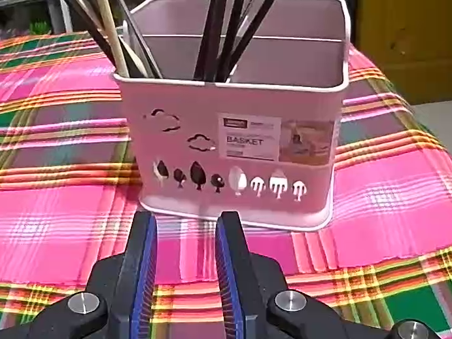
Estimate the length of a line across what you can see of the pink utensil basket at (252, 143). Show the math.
Physical span ≈ 13.6 cm
Edge pixels: (119, 89), (340, 116)
Span in the image = √((340 - 119)² + (116 - 89)²) = 223 px
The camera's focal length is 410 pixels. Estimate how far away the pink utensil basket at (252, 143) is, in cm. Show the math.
Distance from the camera = focal length × physical span / span in the image = 410 × 13.6 / 223 = 25.0 cm
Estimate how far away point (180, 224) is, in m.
0.286
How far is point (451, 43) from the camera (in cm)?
152.2
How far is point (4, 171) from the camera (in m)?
0.363
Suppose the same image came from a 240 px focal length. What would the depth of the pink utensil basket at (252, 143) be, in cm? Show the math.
Distance from the camera = focal length × physical span / span in the image = 240 × 13.6 / 223 = 14.6 cm
